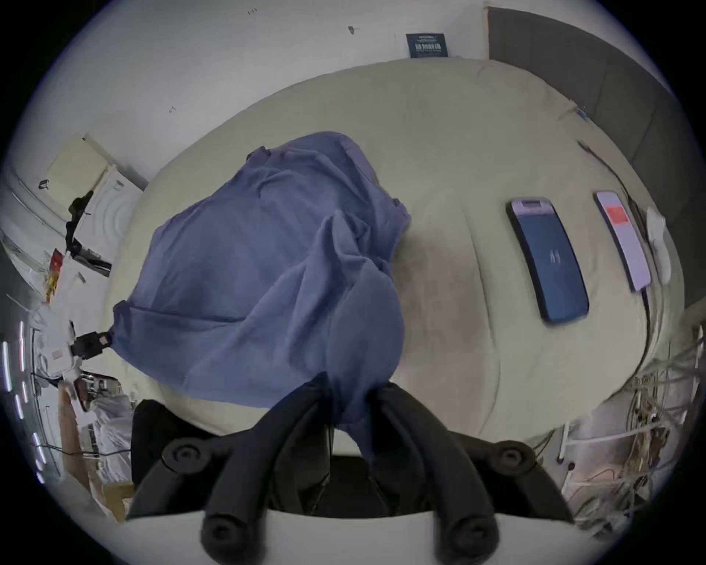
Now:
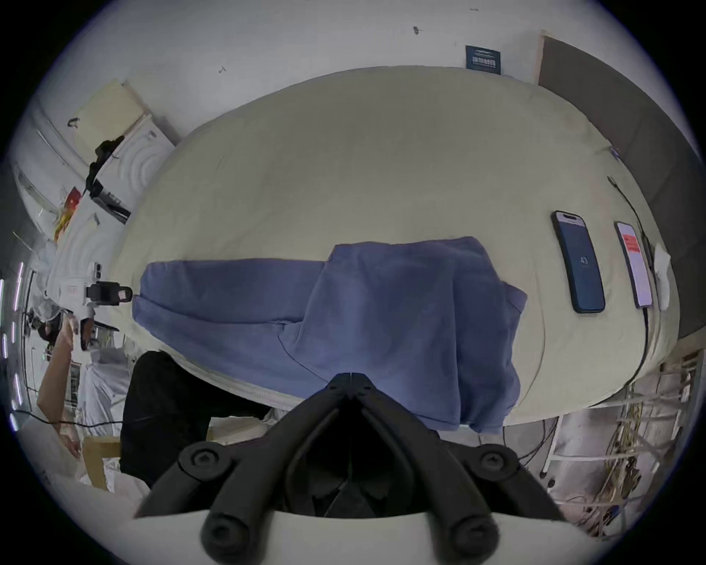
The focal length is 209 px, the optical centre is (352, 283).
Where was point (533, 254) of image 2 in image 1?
[482, 268]
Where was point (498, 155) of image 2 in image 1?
[436, 148]
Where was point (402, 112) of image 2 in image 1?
[331, 122]
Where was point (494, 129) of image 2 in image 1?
[433, 118]
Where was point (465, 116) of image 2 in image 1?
[401, 111]
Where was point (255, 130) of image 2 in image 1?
[202, 168]
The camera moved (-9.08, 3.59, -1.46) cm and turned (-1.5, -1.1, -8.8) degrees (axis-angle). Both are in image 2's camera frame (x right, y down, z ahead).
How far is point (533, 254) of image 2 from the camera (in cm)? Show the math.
In image 1: (482, 268)
Lens distortion: too large to triangulate
Depth by eye: about 19.5 cm
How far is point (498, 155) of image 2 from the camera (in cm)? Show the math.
In image 1: (436, 148)
Lens distortion: too large to triangulate
Depth by eye: about 25.2 cm
